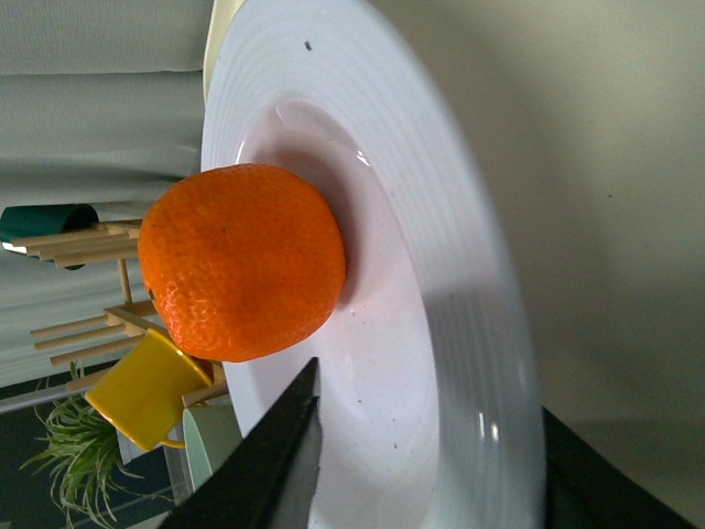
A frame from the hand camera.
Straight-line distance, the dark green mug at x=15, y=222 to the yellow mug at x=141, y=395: 27.1 cm.
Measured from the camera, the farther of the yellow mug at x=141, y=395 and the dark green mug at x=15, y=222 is the dark green mug.
